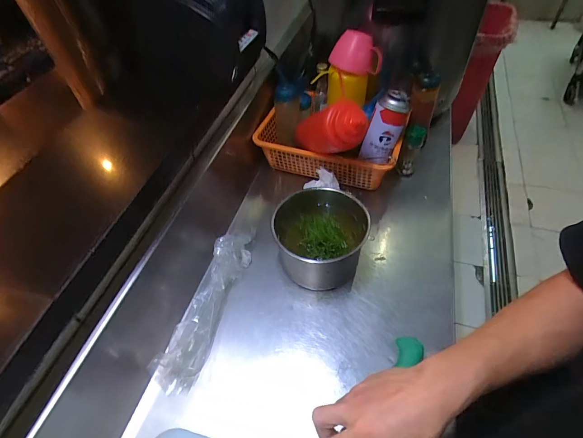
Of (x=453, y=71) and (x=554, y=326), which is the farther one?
(x=453, y=71)

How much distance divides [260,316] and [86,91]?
632 millimetres

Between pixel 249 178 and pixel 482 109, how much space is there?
1615 millimetres

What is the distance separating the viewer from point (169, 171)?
86.2 cm

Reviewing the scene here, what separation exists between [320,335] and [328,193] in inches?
9.20

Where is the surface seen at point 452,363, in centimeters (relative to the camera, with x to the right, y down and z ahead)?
(15.6, 13.9, 32.8)

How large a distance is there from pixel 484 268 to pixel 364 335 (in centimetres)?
117.7

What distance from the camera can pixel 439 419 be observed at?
305 mm

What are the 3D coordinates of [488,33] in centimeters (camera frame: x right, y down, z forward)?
(75.2, -70.5, 129.1)

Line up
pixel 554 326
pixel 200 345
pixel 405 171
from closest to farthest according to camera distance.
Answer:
1. pixel 554 326
2. pixel 200 345
3. pixel 405 171

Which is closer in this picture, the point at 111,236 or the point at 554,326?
the point at 554,326

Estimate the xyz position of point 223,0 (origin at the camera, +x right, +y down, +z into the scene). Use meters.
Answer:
(-0.104, -0.338, 0.523)

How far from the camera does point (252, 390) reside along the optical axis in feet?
1.71

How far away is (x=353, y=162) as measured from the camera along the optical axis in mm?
649

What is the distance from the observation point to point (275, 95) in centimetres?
68.8

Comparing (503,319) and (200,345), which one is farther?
(200,345)

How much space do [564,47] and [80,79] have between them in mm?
2716

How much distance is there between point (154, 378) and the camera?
1.582ft

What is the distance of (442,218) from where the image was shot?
2.451ft

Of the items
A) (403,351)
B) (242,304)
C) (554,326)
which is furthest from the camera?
(242,304)

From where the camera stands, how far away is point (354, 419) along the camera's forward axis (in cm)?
32.7

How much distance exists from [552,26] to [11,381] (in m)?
2.96

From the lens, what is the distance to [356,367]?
497 mm
